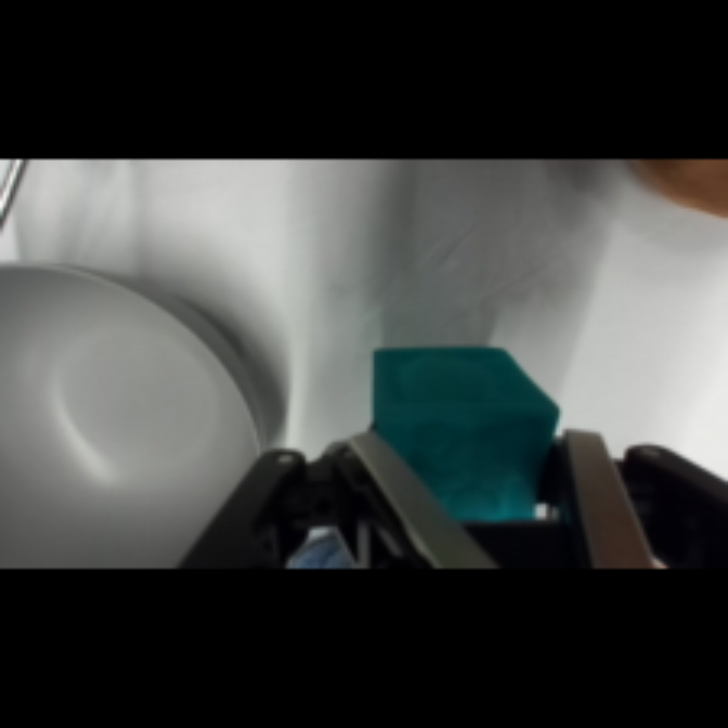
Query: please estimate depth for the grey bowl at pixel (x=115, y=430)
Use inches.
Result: 9.3 in
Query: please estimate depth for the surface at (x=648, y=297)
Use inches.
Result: 8.3 in
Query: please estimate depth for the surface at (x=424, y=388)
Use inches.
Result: 5.2 in
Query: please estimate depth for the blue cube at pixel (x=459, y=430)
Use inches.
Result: 4.6 in
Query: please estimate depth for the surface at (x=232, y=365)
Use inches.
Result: 6.9 in
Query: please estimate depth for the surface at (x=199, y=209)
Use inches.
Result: 7.8 in
